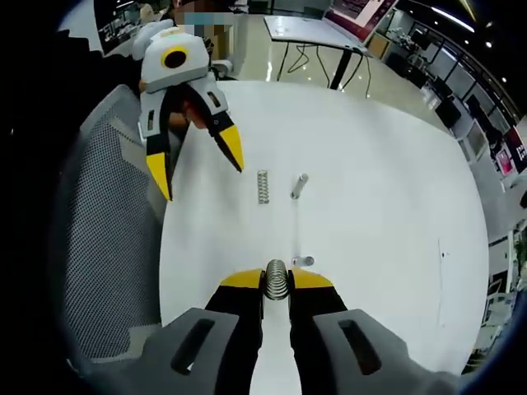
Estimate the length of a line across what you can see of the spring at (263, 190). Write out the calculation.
Real span ≈ 5.3 cm
Endpoints: (262, 170), (264, 203)
Span in the image = √((264 - 262)² + (203 - 170)²) = 33 px
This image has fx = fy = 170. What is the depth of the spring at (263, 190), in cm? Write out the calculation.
Depth = focal length × real span / span in the image = 170 × 5.3 / 33 = 27.3 cm
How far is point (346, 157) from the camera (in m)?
0.314
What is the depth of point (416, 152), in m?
0.360
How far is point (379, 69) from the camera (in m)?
2.453
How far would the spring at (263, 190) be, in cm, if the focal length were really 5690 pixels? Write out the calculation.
Depth = focal length × real span / span in the image = 5690 × 5.3 / 33 = 913.8 cm
